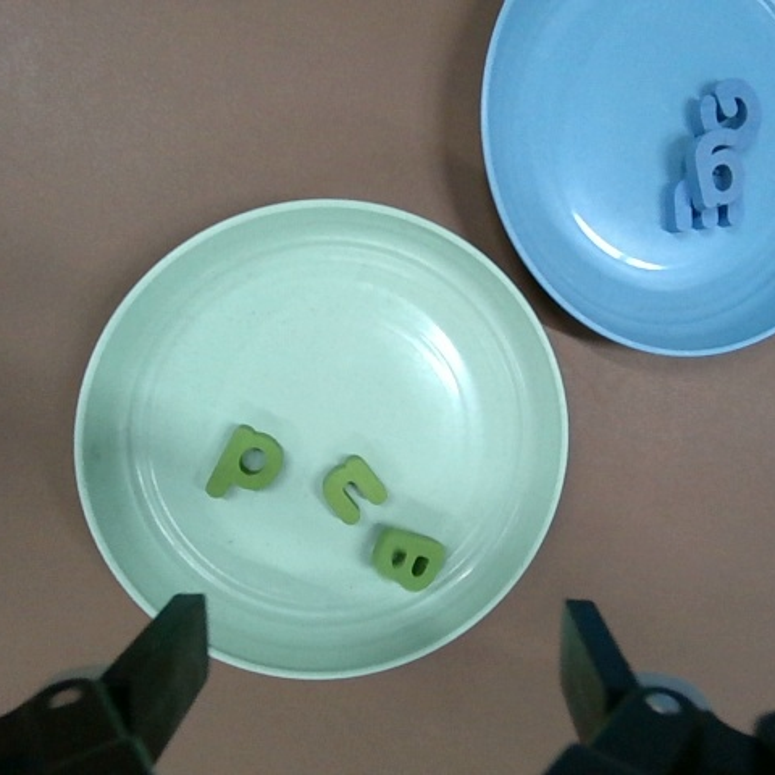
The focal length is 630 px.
### Relative to the hand, does the blue plate at pixel (598,84) fall on the left or right? Use a full sentence.
In this image, the blue plate at pixel (598,84) sits on the gripper's right.

### Relative to the hand, does the pale green plate at pixel (335,326) fall on the left or right? Use a full sentence.
In this image, the pale green plate at pixel (335,326) sits on the gripper's left.

### Along the tool's pointing axis, how far past the tip is the blue plate at pixel (598,84)? A rough figure will do. Use a full sentence.
To be level with the blue plate at pixel (598,84), the gripper must still advance 12 centimetres.

### How much farther forward along the tool axis is the pale green plate at pixel (335,326) than the fingertips? A rough figure will do. Use a full sentence.
The pale green plate at pixel (335,326) lies ahead of the gripper tips, along the gripper axis, by 11 centimetres.

